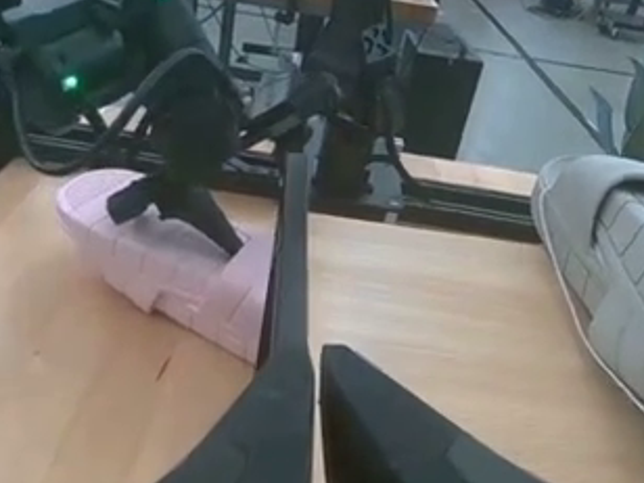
How far off is the surface at [185, 164] from whoever took this picture, in centimetres?
Around 42.7 cm

Taking depth into account, what's the distance between the surface at [40, 76] and the surface at [63, 134], in centimetres?
Around 32.9 cm

Where along the depth axis is the surface at [130, 377], counting from the camera, in centimetres?
Around 44.2 cm

Please report the distance between the lens and the surface at [63, 134]. I need it in centimetres.
Around 70.1 cm

Farther one, the surface at [74, 63] or the surface at [185, 293]?
The surface at [185, 293]

Which is nearest the camera out of the surface at [65, 281] and the surface at [40, 76]?
The surface at [40, 76]

Any idea how far the surface at [65, 281] is from the surface at [74, 63], in centimetres?
Around 19.7 cm

